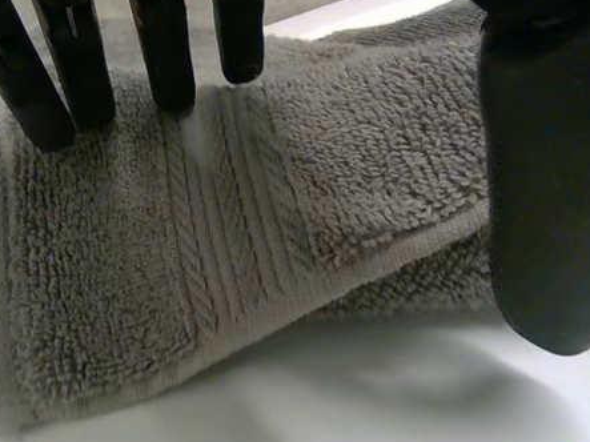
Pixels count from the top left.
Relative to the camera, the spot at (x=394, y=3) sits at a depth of 66 centimetres.
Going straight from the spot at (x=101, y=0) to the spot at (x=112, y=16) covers 2 centimetres.
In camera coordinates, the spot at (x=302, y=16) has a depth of 71 centimetres.
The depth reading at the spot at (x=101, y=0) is 59 centimetres.
